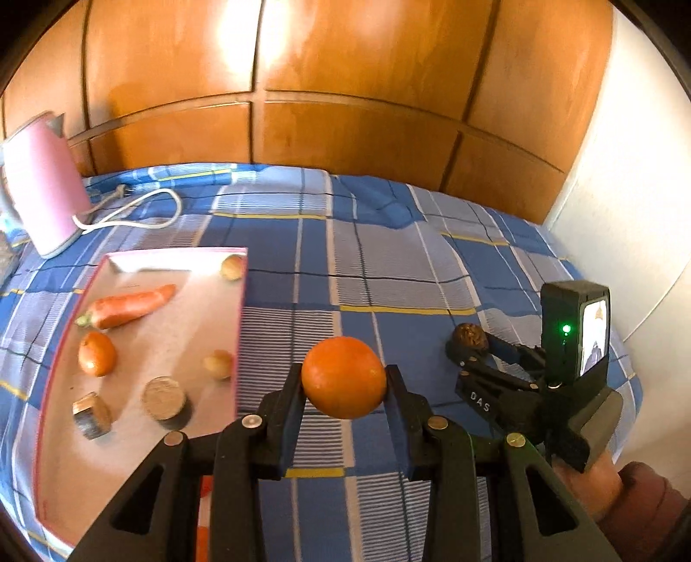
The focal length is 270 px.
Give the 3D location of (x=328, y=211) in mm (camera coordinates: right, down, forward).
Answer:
(-21, -127, 363)

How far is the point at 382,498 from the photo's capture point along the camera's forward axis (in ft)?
0.482

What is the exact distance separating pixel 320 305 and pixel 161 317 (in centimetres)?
16.1

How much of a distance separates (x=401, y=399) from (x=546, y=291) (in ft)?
0.360

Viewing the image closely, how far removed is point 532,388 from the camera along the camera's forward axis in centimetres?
14.7

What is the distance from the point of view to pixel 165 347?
0.193m

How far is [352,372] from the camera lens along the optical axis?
0.333 ft

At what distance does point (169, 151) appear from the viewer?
35.7 centimetres

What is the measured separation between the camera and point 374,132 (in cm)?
40.4

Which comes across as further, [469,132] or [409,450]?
[469,132]

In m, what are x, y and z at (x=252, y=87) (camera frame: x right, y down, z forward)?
(-0.149, -0.352, 0.316)

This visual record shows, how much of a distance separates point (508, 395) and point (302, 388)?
0.457ft

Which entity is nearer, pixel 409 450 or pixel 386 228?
pixel 409 450

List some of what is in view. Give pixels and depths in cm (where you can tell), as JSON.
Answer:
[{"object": "long orange carrot", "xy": [128, 304], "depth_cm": 18.9}, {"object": "shallow pink-rimmed tray", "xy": [240, 328], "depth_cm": 20.6}, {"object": "small orange fruit", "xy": [96, 352]}, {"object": "blue plaid bedspread", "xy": [388, 259], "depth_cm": 32.6}]

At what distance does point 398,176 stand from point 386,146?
0.069 metres

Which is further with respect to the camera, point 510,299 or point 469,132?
point 469,132

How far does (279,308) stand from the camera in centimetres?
25.0

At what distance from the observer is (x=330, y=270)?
297 millimetres
